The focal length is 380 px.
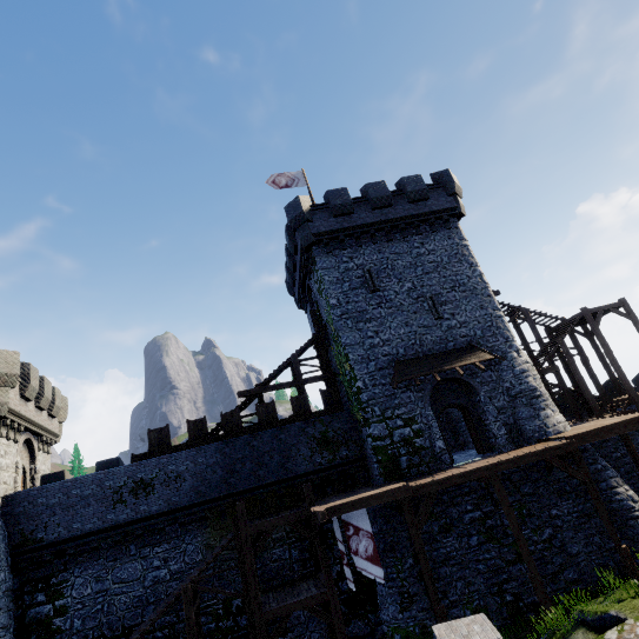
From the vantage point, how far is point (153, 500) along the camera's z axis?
18.5 metres

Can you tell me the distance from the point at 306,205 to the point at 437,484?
16.9 m

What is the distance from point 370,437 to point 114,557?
44.3 ft

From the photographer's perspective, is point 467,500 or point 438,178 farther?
point 438,178

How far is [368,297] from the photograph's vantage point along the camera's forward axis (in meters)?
22.2

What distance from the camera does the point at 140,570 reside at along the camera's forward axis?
58.4 feet

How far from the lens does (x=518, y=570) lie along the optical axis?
1684cm

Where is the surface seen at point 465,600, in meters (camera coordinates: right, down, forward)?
(6.01, 11.59, 16.23)

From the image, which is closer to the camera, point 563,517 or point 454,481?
point 454,481

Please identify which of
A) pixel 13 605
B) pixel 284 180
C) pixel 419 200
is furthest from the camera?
pixel 284 180

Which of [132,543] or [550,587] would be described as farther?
[132,543]

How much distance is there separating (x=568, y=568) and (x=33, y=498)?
24.5 m

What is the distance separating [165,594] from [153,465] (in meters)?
5.72

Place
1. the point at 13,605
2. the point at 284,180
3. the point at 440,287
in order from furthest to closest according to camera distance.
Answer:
the point at 284,180 > the point at 440,287 > the point at 13,605

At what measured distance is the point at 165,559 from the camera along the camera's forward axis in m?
18.1

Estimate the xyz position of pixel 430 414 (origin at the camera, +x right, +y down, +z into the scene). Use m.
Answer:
(5.67, 4.85, 19.82)

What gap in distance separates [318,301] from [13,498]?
1897 cm

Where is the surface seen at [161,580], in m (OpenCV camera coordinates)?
(-7.45, 12.26, 17.79)

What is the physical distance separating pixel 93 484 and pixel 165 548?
4.73 meters

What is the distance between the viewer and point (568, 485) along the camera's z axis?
61.5 ft

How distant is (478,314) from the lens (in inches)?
881

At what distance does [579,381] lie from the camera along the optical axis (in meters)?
24.4

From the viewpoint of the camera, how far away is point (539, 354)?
2586 cm
